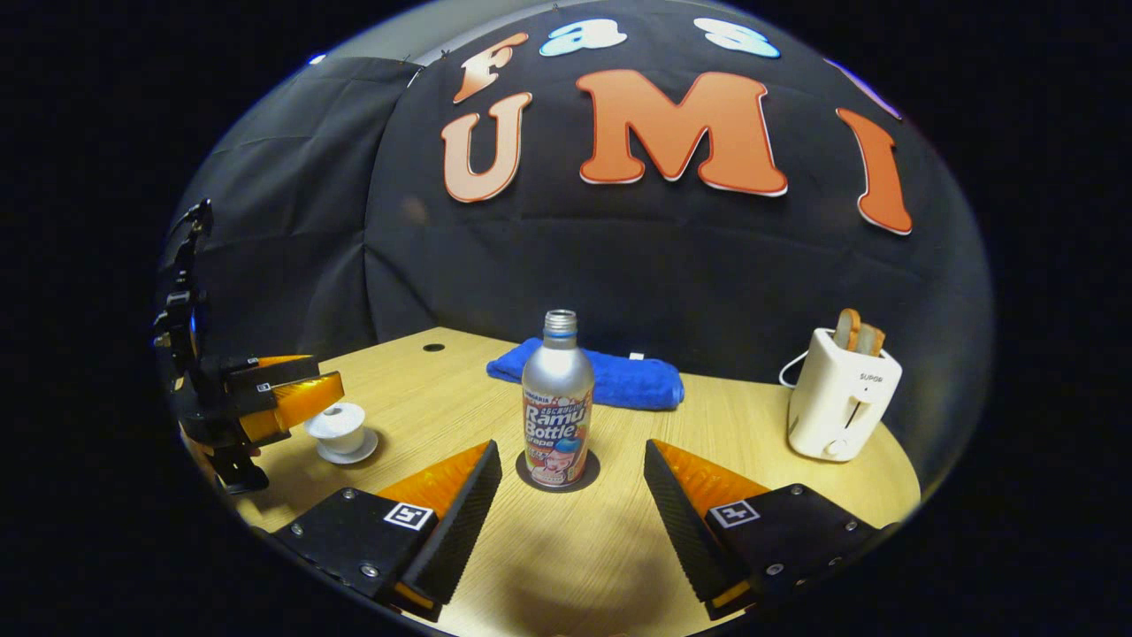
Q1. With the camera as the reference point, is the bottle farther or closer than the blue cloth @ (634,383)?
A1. closer

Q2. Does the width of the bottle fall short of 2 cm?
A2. No.

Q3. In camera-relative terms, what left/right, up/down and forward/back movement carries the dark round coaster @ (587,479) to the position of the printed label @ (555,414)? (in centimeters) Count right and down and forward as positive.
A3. (-3, -9, -4)

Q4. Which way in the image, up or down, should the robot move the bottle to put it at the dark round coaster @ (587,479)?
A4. down

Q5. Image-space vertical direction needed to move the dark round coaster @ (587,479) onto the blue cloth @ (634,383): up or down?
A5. up

